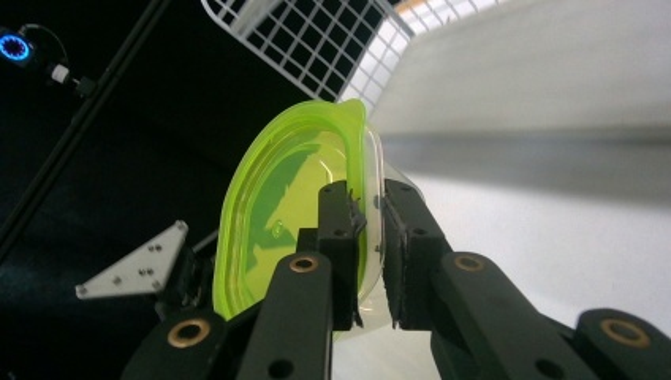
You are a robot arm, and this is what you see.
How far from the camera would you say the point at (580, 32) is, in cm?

24.7

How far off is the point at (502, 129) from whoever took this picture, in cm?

26.0

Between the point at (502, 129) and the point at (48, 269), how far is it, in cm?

125.5

